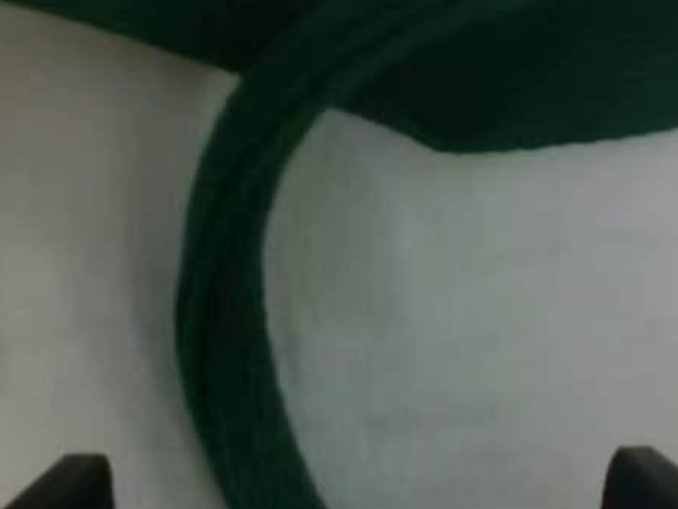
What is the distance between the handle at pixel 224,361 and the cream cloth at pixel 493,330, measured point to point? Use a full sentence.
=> In the real scene, the handle at pixel 224,361 and the cream cloth at pixel 493,330 are separated by 4.9 cm, point to point.
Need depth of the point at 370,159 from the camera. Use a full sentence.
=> The estimated depth of the point at 370,159 from the camera is 16.0 cm.
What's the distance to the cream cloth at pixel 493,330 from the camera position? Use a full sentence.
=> From the viewpoint of this photo, the cream cloth at pixel 493,330 is 16.9 cm away.
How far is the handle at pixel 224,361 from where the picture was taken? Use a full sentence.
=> The picture puts the handle at pixel 224,361 at a depth of 16.4 cm.
